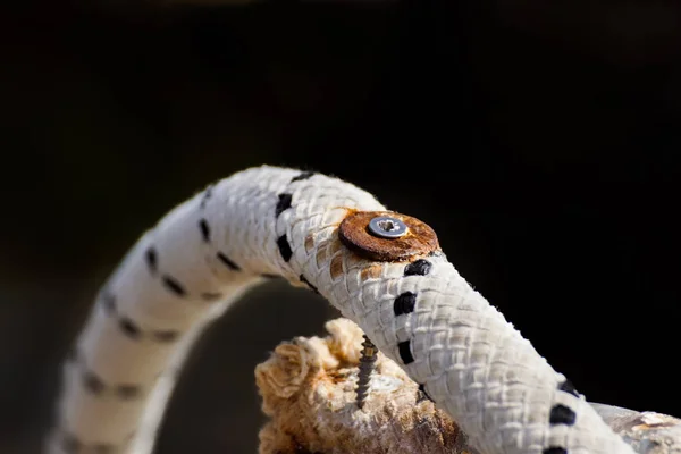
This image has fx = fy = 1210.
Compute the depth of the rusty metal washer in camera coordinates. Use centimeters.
28.4
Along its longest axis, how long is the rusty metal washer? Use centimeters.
2.4
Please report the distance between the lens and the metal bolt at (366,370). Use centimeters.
30.2
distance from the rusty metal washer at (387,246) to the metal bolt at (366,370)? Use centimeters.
3.6
